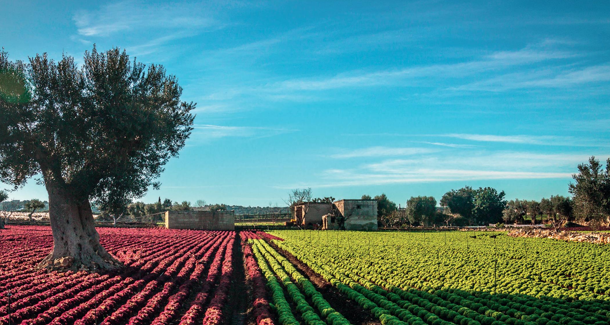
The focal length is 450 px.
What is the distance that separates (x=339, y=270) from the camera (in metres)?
25.4

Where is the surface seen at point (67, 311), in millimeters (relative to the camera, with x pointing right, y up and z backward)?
(-7828, -4897, -14436)

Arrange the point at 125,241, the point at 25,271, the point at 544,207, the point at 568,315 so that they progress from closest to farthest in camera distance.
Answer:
1. the point at 568,315
2. the point at 25,271
3. the point at 125,241
4. the point at 544,207

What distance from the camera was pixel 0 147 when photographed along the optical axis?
21809 mm

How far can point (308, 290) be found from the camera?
64.3 feet

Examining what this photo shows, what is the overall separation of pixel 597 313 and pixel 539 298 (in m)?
3.50

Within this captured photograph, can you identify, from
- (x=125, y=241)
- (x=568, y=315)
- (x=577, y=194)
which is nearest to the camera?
(x=568, y=315)

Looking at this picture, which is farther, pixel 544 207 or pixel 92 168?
pixel 544 207

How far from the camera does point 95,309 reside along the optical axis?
14.1m

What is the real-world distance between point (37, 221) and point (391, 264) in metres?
63.7

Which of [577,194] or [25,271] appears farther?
[577,194]

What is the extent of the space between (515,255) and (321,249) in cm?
1470

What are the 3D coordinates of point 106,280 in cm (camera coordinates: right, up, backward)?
(-907, -539, -2010)

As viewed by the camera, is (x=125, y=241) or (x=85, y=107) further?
(x=125, y=241)

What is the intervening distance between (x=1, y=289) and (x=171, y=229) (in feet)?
158

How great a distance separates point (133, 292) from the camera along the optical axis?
60.3ft

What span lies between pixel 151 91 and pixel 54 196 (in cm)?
748

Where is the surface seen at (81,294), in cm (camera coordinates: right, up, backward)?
(-837, -497, -1645)

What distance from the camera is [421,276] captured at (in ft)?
75.5

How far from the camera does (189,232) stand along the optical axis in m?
58.1

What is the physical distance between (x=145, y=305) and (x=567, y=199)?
69.7 metres

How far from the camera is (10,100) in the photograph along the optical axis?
21.5 m

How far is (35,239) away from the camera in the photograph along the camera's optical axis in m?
38.3
